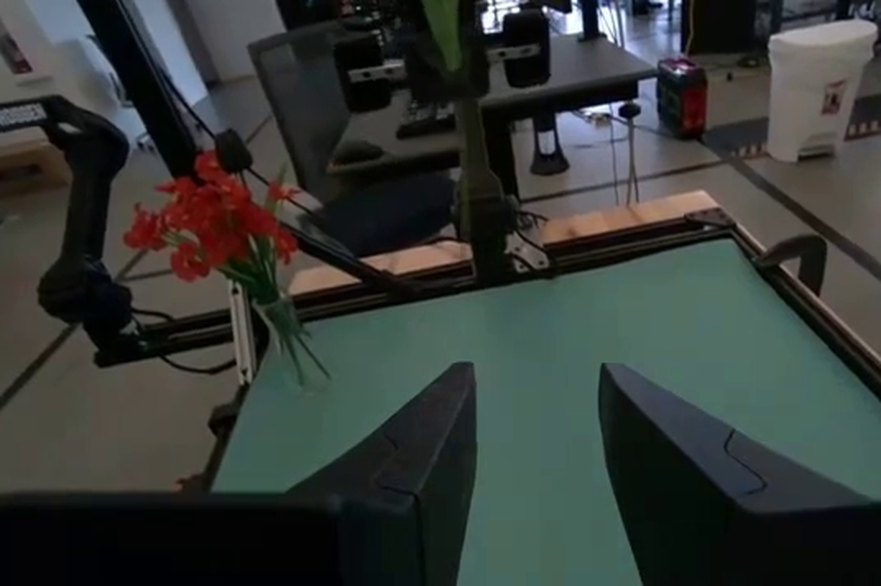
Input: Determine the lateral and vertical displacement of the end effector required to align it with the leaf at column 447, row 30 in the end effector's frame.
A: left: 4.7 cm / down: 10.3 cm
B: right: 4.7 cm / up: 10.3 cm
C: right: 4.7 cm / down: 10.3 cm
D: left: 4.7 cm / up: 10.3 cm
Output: D
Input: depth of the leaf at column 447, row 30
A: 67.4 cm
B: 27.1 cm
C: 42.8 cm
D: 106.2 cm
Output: C
